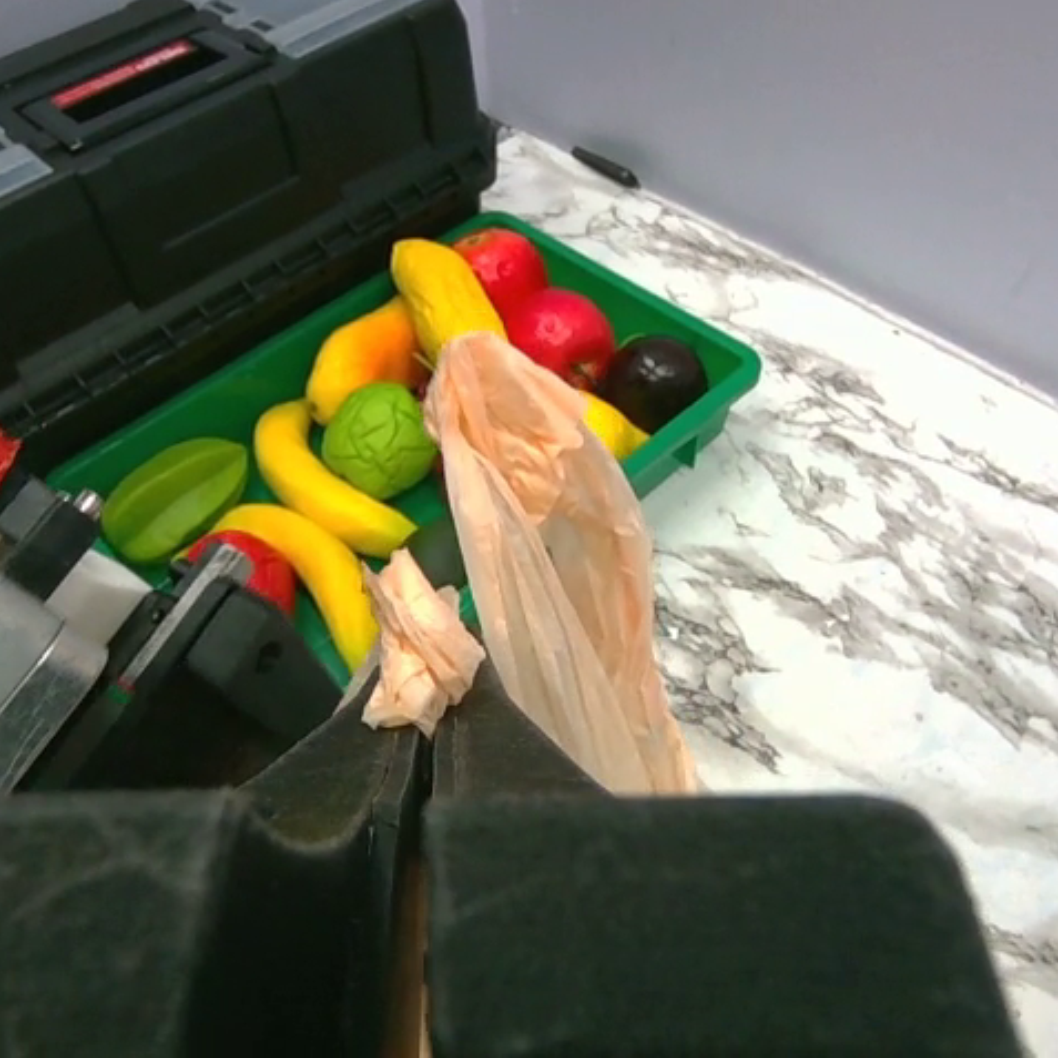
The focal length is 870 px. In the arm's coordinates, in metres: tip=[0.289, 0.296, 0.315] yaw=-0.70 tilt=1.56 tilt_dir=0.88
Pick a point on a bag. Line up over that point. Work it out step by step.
Bag: pixel (557, 482)
Spot straight below the gripper: (505, 1010)
Gap right in the picture ≈ 0.020 m
Gap up in the picture ≈ 0.020 m
Picture right, in the arm's axes = (cos(yaw), sin(yaw)) = (cos(-0.70), sin(-0.70)) = (0.765, -0.644)
Picture up, in the arm's axes = (-sin(yaw), cos(yaw)) = (0.644, 0.765)
Move = gap right * picture right + gap up * picture up = 0.020 * (0.765, -0.644) + 0.020 * (0.644, 0.765) = (0.028, 0.002) m
Goal = tip + move = (0.289, 0.296) + (0.028, 0.002) = (0.317, 0.298) m
Length of the move = sqrt(0.028^2 + 0.002^2) = 0.028 m
Already lined up (within 0.02 m)? 0.028 >= 0.02, so no
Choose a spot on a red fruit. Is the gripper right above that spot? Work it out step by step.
Red fruit: pixel (557, 327)
Spot straight below the gripper: (505, 1010)
Gap right in the picture ≈ 0.044 m
Gap up in the picture ≈ 0.360 m
Picture right, in the arm's axes = (cos(yaw), sin(yaw)) = (cos(-0.70), sin(-0.70)) = (0.765, -0.644)
Picture up, in the arm's axes = (-sin(yaw), cos(yaw)) = (0.644, 0.765)
Move = gap right * picture right + gap up * picture up = 0.044 * (0.765, -0.644) + 0.360 * (0.644, 0.765) = (0.265, 0.247) m
Goal = tip + move = (0.289, 0.296) + (0.265, 0.247) = (0.554, 0.543) m
Length of the move = sqrt(0.265^2 + 0.247^2) = 0.362 m
Lined up (within 0.02 m)? 0.362 >= 0.02, so no
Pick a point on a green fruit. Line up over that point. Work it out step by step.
Green fruit: pixel (380, 449)
Spot straight below the gripper: (505, 1010)
Gap right in the picture ≈ -0.065 m
Gap up in the picture ≈ 0.282 m
Picture right, in the arm's axes = (cos(yaw), sin(yaw)) = (cos(-0.70), sin(-0.70)) = (0.765, -0.644)
Picture up, in the arm's axes = (-sin(yaw), cos(yaw)) = (0.644, 0.765)
Move = gap right * picture right + gap up * picture up = -0.065 * (0.765, -0.644) + 0.282 * (0.644, 0.765) = (0.132, 0.258) m
Goal = tip + move = (0.289, 0.296) + (0.132, 0.258) = (0.421, 0.554) m
Length of the move = sqrt(0.132^2 + 0.258^2) = 0.290 m
Already lined up (within 0.02 m)? 0.290 >= 0.02, so no
